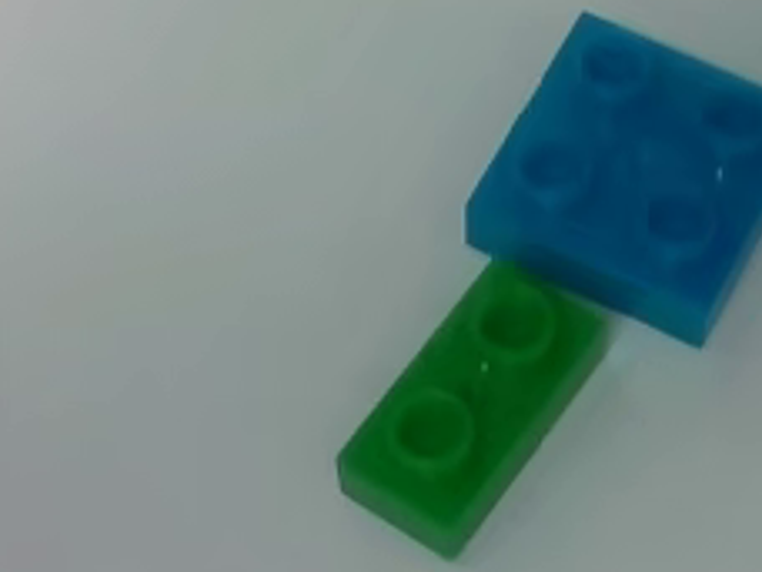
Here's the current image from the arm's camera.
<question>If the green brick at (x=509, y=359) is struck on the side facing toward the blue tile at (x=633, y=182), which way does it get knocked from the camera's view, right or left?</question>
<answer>left</answer>
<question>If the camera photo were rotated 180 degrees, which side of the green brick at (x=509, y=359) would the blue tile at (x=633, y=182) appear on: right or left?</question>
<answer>left</answer>
